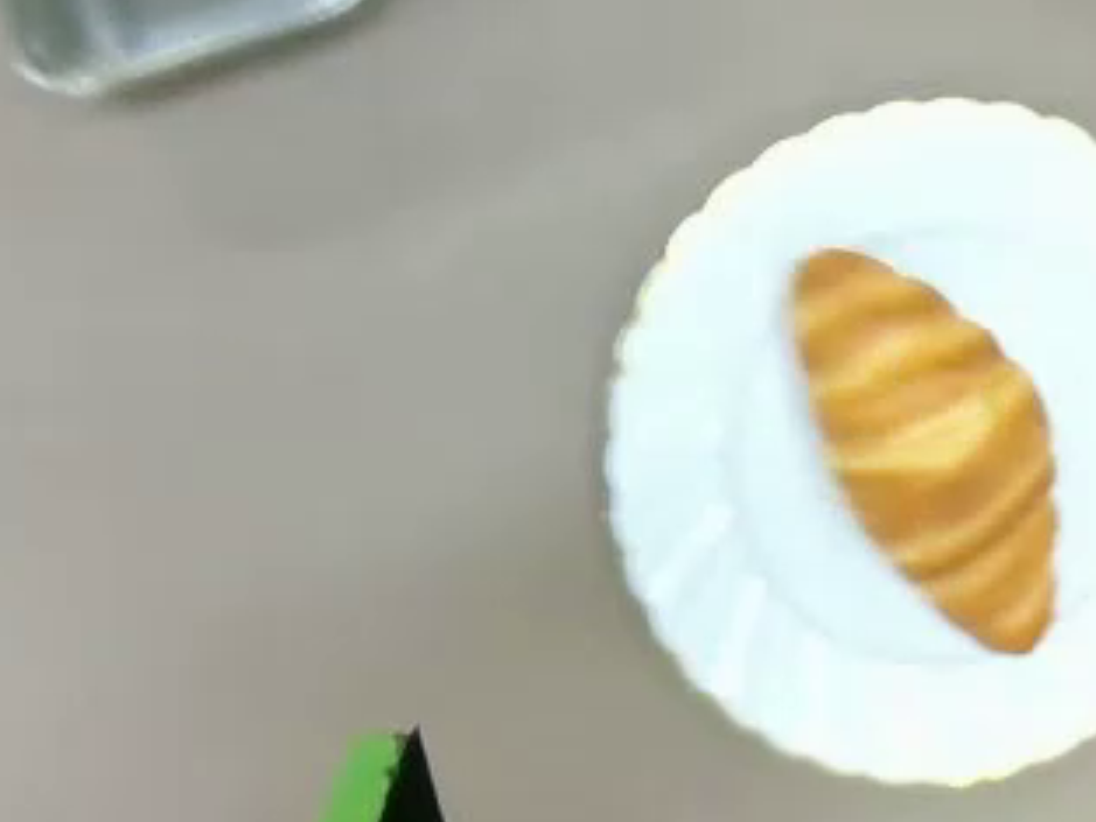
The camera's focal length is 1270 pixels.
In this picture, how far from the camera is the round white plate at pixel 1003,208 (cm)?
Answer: 40.5 cm from the camera.
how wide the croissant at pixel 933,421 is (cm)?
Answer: Maybe 6.6 cm.
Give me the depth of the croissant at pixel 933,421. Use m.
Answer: I'd estimate 0.380 m.
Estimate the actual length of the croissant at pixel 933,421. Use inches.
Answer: Best guess, 5.6 in.
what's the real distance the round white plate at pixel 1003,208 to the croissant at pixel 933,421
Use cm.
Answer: Somewhere around 7.9 cm.
